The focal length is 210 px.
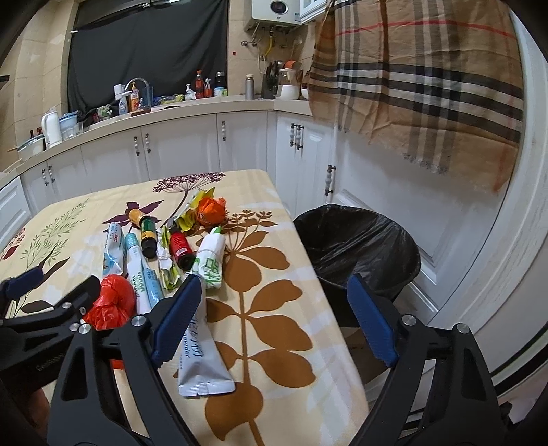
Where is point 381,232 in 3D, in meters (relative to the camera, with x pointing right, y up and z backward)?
(0.252, -0.027, -0.460)

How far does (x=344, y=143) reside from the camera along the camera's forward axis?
0.641 m

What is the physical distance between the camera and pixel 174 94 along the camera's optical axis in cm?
131.8

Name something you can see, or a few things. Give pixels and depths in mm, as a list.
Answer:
- white milk-powder sachet (202, 356): 126 mm
- black liner (357, 246): 487 mm
- plaid cloth (428, 79): 249 mm

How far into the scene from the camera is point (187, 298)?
3.60 inches

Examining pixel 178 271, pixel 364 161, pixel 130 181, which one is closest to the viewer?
pixel 178 271

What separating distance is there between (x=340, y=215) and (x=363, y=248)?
3.86 inches

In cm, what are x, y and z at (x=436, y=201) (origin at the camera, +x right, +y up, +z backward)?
(35.4, 4.3, -36.5)

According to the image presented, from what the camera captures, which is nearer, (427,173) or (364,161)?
(427,173)

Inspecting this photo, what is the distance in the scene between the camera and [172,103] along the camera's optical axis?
1316 mm

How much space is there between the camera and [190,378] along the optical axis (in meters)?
0.116

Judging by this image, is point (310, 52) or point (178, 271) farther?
point (310, 52)

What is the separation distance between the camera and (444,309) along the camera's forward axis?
0.352 metres

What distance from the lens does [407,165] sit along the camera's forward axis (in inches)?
16.82

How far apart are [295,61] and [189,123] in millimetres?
963

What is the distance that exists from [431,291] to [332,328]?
1.350 feet

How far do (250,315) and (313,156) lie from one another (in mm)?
782

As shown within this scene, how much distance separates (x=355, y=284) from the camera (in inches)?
4.08
